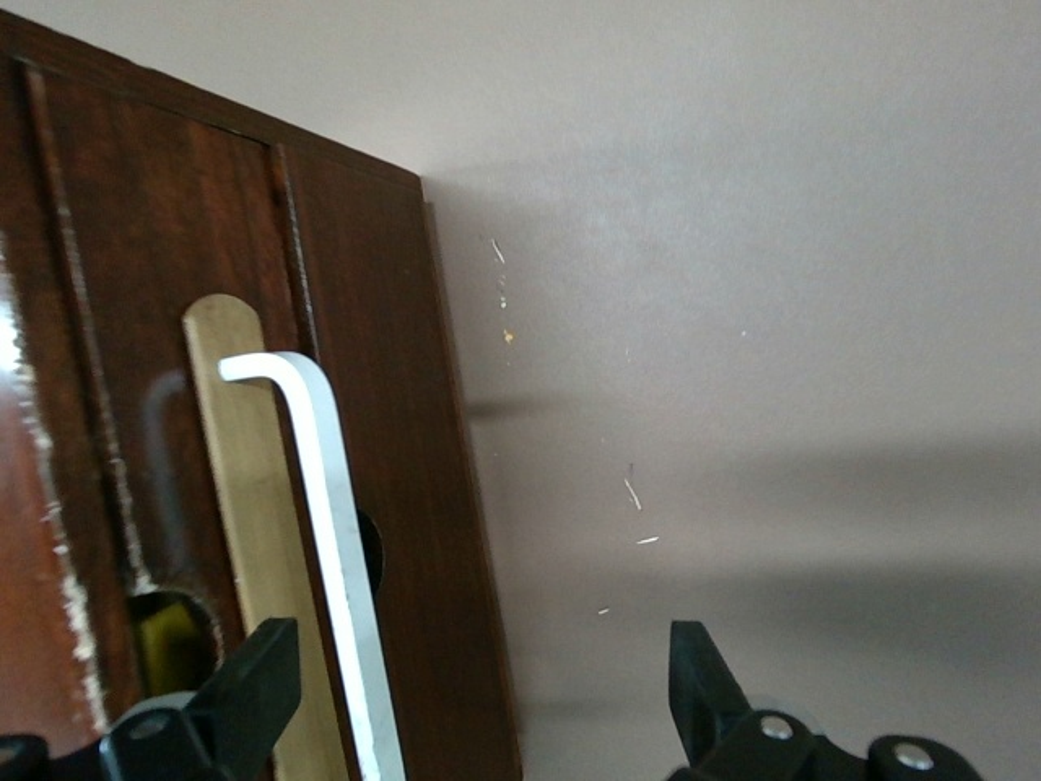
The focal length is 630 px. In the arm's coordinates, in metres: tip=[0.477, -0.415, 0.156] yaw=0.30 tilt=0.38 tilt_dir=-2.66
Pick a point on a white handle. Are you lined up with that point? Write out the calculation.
White handle: at (304, 389)
Where the gripper would land: (626, 470)
Error right in the picture ≈ -0.060 m
Error up in the picture ≈ 0.062 m
Picture right, in the arm's axes = (cos(yaw), sin(yaw)) = (cos(0.30), sin(0.30)) = (0.955, 0.296)
Picture up, in the arm's axes = (-sin(yaw), cos(yaw)) = (-0.296, 0.955)
Move = error right × picture right + error up × picture up = -0.060 × (0.955, 0.296) + 0.062 × (-0.296, 0.955) = (-0.076, 0.041) m
New position = tip + move = (0.477, -0.415) + (-0.076, 0.041) = (0.401, -0.374) m
Distance to move = √((-0.076)² + 0.041²) = 0.086 m
Lined up (within 0.02 m)? 0.086 ≥ 0.02, so no
